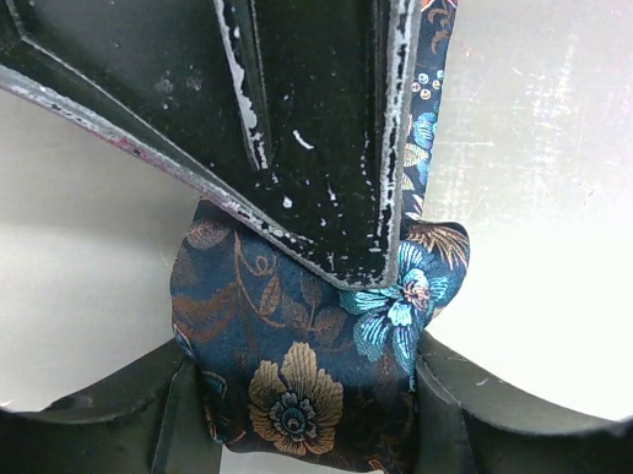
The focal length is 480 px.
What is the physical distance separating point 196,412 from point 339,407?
30 mm

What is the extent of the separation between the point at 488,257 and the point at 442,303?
0.207 feet

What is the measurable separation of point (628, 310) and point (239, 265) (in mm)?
128

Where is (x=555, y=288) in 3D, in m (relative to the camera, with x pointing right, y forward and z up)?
(0.075, 0.151, -0.016)

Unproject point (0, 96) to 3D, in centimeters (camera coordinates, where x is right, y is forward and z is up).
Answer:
(-10.0, 14.9, 4.5)

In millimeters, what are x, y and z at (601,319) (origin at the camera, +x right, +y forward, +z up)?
(90, 151, -26)

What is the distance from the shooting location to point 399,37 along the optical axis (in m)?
0.068

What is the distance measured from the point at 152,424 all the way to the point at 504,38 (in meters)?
0.143

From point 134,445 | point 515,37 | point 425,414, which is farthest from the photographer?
point 515,37

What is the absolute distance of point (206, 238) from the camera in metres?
0.097

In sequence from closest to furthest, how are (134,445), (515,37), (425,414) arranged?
(134,445) < (425,414) < (515,37)

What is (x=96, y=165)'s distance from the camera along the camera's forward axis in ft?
0.491

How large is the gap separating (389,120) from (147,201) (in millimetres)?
99

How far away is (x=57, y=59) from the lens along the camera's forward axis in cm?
6.8

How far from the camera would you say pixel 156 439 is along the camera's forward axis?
7.1 centimetres

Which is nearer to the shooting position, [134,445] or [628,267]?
[134,445]

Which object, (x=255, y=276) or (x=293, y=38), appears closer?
(x=293, y=38)

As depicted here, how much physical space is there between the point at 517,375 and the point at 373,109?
11.4 cm

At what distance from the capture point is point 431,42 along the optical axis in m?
0.133

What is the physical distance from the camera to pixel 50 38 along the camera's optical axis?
0.218 feet

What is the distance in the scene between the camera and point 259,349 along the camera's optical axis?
9.0 cm

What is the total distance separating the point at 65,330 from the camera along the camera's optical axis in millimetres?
152

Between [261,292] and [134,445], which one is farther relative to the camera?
[261,292]
